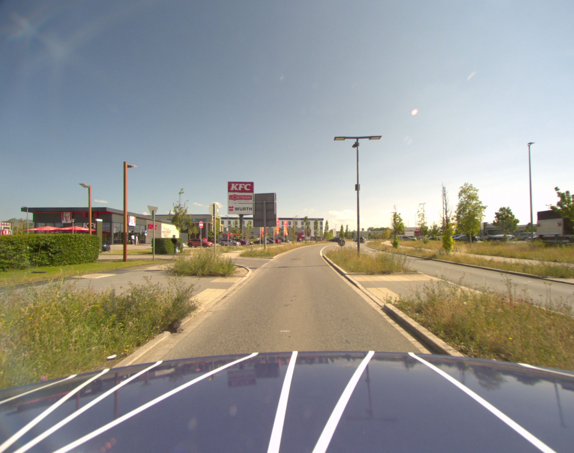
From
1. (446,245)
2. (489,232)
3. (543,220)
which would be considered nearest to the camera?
(446,245)

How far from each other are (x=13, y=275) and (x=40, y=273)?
686mm

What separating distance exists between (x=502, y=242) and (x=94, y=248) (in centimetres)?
3812

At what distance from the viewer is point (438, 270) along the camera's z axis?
35.9ft

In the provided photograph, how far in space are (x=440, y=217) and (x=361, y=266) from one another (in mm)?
10084

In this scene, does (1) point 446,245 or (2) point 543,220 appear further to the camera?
(2) point 543,220

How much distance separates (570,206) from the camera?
1794cm

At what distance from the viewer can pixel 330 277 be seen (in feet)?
29.8

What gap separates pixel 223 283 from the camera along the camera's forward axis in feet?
26.7

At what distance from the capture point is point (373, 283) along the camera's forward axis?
7.53 m

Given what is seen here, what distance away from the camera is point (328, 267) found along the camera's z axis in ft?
39.7

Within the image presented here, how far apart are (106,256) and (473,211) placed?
3382 centimetres

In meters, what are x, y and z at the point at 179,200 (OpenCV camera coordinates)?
(-10.18, -2.45, 22.11)

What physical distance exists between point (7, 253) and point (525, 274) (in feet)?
69.1

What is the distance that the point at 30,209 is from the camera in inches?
1411

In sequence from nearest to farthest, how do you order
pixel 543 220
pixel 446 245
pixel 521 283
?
pixel 521 283, pixel 446 245, pixel 543 220

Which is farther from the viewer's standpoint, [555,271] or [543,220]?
[543,220]

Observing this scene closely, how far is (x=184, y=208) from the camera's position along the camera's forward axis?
2206 centimetres

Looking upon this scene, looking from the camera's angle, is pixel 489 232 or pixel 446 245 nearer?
pixel 446 245

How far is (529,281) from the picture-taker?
8.24m

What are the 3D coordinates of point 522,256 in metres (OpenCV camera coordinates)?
(16.70, 2.12, 15.19)

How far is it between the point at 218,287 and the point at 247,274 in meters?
2.74

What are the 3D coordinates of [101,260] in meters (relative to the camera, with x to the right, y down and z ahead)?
(-12.42, 2.34, 15.61)
